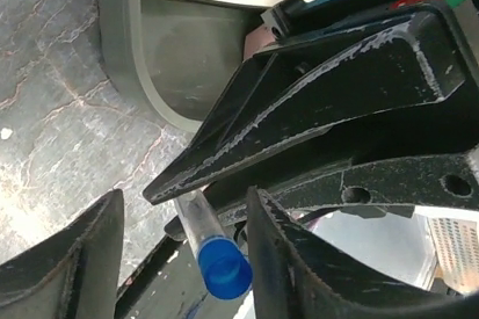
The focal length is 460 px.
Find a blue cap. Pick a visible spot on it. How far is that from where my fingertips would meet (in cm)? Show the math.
Where the fingertips would meet: pixel (184, 196), depth ≈ 14.9 cm
Blue cap: pixel (225, 268), depth ≈ 11.7 cm
Ahead = object depth - fingertip depth = 11.7 - 14.9 = -3.2 cm
Right of the fingertips ≈ 1.1 cm
Down from the fingertips ≈ 1.4 cm
Straight-line distance = sqrt(ahead^2 + right^2 + down^2) = sqrt((-3.2)^2 + 1.1^2 + 1.4^2) = 3.7 cm
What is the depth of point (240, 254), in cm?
11.8
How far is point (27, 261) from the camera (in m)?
0.087
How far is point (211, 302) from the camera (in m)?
0.422
